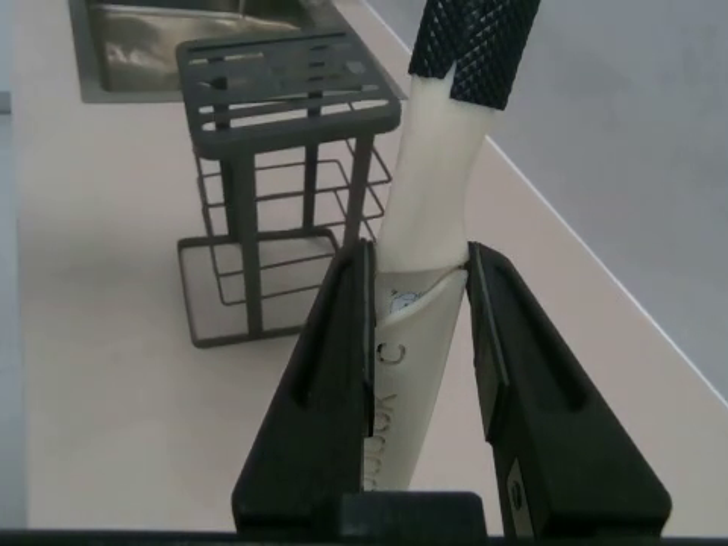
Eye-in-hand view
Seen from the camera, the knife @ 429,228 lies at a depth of 10 cm.
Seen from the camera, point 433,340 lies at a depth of 12 cm.
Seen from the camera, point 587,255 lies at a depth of 63 cm.
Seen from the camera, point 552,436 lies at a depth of 7 cm.
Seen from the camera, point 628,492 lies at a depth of 6 cm.
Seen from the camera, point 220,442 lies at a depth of 38 cm.
